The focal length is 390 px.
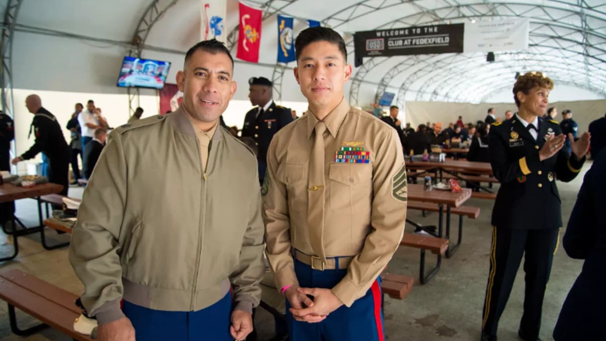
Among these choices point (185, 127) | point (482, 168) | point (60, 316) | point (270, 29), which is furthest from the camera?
point (270, 29)

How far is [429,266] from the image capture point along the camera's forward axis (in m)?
4.35

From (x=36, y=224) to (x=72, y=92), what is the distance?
5583mm

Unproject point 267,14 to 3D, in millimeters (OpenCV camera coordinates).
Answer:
(-1218, -5337, 13497)

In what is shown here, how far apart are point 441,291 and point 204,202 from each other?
9.94ft

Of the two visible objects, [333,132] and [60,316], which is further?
[60,316]

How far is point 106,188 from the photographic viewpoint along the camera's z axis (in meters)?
1.32

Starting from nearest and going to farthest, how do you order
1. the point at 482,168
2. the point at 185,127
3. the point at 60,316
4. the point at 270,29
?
the point at 185,127 → the point at 60,316 → the point at 482,168 → the point at 270,29

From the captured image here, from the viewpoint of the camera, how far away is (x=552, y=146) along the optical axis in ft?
7.72

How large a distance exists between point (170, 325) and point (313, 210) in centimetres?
65

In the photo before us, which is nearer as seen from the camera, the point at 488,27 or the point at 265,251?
the point at 265,251

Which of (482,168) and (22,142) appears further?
(22,142)

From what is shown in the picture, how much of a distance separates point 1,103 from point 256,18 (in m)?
6.14

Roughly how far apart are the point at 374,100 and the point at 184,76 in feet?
80.0

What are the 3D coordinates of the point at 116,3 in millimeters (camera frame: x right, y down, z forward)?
(-4831, -4305, 10203)

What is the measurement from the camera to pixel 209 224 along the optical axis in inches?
55.8

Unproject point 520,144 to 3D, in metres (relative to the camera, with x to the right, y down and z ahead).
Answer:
(1.42, -0.17, 2.58)

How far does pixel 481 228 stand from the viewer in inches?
234

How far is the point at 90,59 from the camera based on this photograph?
10.5 meters

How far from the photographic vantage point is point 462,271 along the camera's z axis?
13.9 ft

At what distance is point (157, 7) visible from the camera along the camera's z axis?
11073mm

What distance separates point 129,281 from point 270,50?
15.0m

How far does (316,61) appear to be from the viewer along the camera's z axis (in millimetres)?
1473
